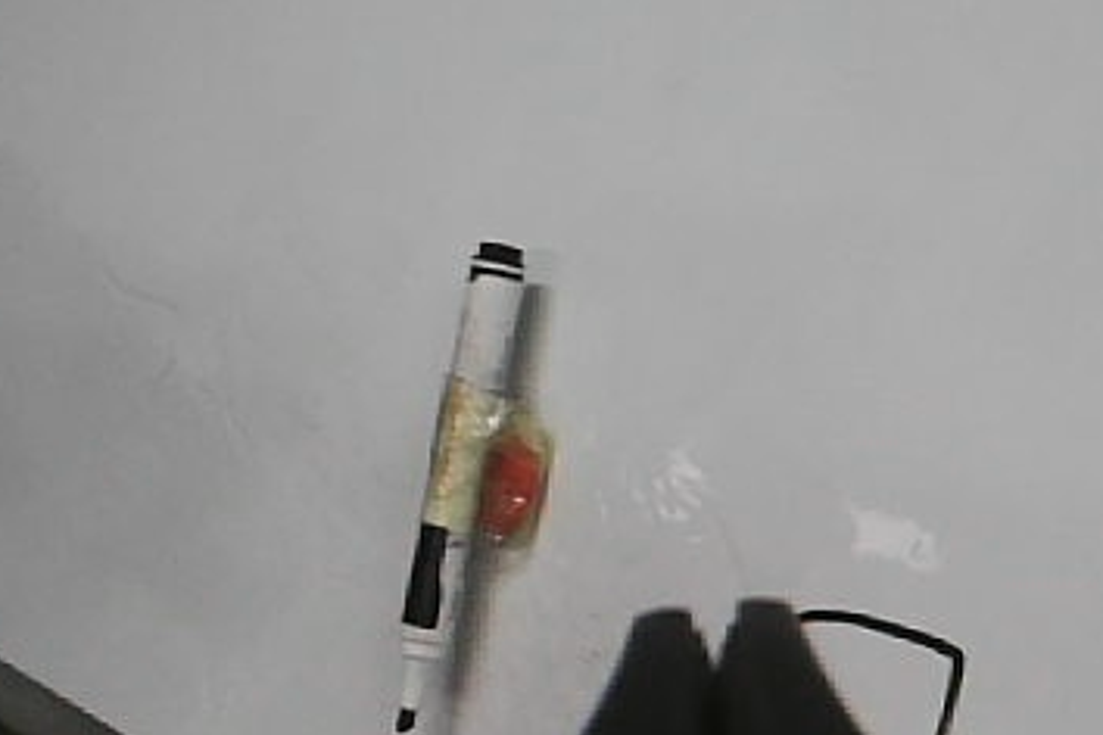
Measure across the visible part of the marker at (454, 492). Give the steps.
Physical size ≈ 13.6 cm
Opposite edges: (403, 731), (507, 247)
Apparent size = √((507 − 403)² + (731 − 247)²) = 495 px
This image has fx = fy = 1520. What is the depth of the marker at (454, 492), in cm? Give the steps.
Depth = focal length × physical size ÷ apparent size = 1520 × 13.6 ÷ 495 = 41.8 cm
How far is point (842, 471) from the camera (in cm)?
37.0
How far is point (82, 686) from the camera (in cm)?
55.1
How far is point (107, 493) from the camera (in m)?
0.556
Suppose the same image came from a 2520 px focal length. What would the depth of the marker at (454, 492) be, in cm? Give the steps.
Depth = focal length × physical size ÷ apparent size = 2520 × 13.6 ÷ 495 = 69.2 cm
